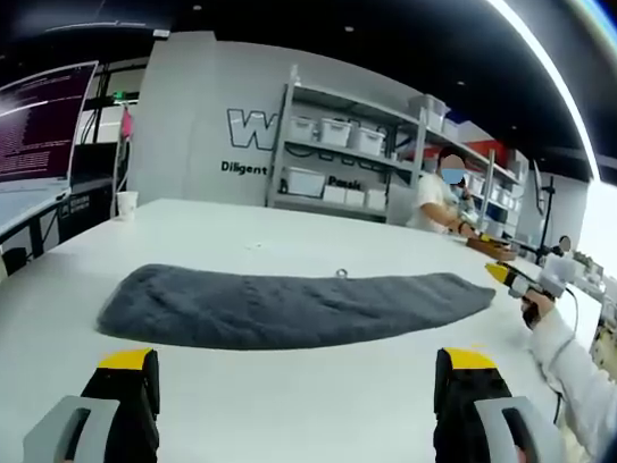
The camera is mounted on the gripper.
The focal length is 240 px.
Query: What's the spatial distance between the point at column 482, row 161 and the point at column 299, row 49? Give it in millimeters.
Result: Roughly 3017 mm.
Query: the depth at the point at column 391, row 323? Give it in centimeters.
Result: Roughly 30.2 cm.
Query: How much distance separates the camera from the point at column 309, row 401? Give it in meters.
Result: Roughly 0.173 m.
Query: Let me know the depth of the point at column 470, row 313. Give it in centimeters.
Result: Roughly 36.5 cm.
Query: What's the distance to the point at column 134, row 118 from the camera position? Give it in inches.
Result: Roughly 77.4 in.
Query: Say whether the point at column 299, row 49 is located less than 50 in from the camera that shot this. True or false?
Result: False.
